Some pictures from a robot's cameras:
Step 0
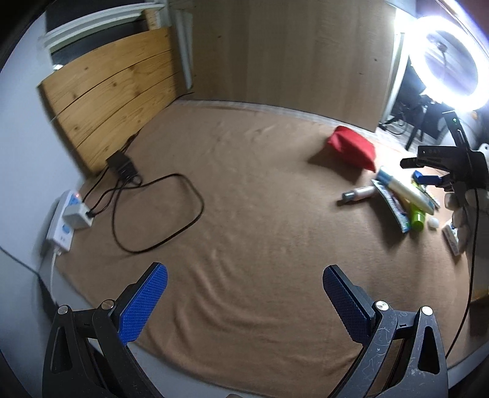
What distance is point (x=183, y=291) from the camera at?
0.207 meters
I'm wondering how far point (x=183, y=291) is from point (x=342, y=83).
0.555 meters
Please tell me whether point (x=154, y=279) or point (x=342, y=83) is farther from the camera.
point (x=342, y=83)
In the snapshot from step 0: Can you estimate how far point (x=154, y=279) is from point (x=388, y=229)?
0.326 meters
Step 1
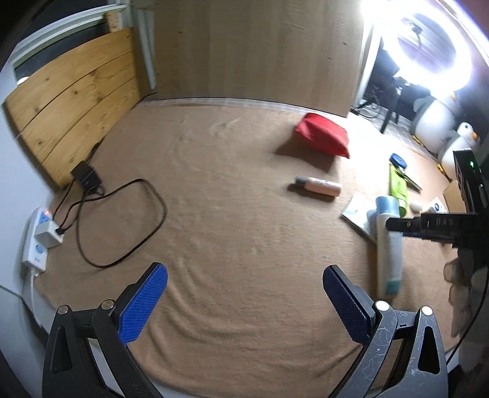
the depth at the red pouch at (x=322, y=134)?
0.285 meters
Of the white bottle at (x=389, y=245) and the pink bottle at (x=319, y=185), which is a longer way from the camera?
the pink bottle
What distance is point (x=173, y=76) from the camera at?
0.408 meters
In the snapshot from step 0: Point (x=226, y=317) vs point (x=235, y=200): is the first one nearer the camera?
yes
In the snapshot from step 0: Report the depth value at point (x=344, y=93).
0.375 meters
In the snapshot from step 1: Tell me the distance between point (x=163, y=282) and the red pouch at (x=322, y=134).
0.311 meters
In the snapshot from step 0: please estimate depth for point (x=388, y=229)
0.243 meters
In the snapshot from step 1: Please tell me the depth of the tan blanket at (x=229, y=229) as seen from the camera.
0.237 meters
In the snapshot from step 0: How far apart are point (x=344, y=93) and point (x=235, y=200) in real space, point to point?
0.407 meters
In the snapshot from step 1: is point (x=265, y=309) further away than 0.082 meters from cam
yes
